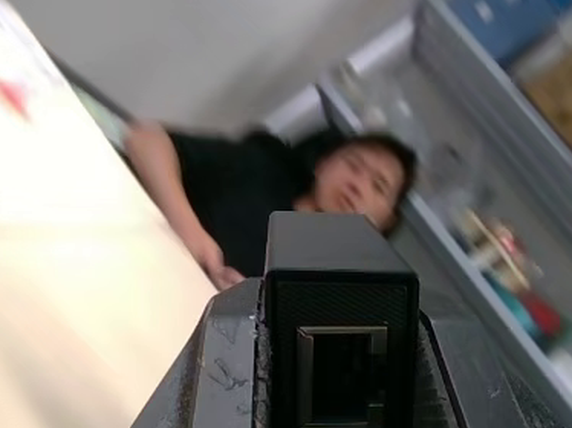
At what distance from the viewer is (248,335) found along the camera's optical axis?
0.250 feet

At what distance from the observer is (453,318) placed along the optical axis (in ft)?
0.263

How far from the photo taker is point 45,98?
61.7 centimetres

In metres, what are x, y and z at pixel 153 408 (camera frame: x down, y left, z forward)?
(0.023, 0.015, 0.068)

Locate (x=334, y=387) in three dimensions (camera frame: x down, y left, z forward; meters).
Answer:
(0.022, -0.006, 0.076)

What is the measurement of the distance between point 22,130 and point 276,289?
479 millimetres

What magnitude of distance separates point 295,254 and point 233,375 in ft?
0.072

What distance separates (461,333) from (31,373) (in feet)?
0.833

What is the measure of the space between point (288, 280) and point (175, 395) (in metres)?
0.020

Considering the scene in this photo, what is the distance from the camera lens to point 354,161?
130.1 centimetres

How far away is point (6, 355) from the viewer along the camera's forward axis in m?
0.270

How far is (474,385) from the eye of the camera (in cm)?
6.8

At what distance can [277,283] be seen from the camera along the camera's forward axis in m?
0.078

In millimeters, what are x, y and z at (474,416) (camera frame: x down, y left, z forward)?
(22, -20, 63)

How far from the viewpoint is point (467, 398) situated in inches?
2.58

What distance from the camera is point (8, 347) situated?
0.903 feet

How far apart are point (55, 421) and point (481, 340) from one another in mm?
248
